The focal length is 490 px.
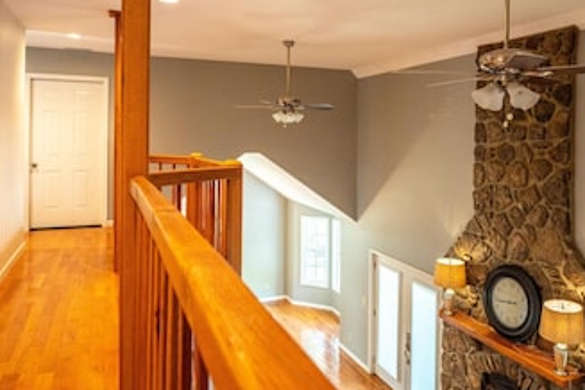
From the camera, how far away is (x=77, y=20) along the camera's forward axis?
4.79 metres

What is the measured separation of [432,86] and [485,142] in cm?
113

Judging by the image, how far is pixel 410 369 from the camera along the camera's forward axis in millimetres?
7037

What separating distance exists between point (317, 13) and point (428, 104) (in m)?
2.41

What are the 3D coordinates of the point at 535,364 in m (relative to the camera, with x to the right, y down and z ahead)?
(2.18, 1.49, 4.43)

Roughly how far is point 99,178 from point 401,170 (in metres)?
4.10

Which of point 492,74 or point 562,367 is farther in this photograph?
point 562,367

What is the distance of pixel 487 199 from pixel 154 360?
4.46 metres

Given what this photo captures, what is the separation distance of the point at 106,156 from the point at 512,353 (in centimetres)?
545

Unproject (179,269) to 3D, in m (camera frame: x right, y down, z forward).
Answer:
(-0.18, 0.12, 0.86)

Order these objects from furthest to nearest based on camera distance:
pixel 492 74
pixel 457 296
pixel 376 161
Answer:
pixel 376 161
pixel 457 296
pixel 492 74

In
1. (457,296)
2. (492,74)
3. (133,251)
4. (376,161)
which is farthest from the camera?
(376,161)

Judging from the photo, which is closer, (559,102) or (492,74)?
(492,74)

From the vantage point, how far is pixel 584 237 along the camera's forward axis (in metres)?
4.11

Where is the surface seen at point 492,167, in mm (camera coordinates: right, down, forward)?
(2087, -297, 4968)

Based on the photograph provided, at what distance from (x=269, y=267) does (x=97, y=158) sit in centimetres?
533

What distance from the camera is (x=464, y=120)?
541 centimetres

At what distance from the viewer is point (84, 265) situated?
4631mm

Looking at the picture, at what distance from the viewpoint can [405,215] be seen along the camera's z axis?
6.68 m

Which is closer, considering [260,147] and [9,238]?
[9,238]

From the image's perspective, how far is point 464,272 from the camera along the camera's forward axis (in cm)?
538

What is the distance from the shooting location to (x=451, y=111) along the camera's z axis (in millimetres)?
5620

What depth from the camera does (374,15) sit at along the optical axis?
4222 mm
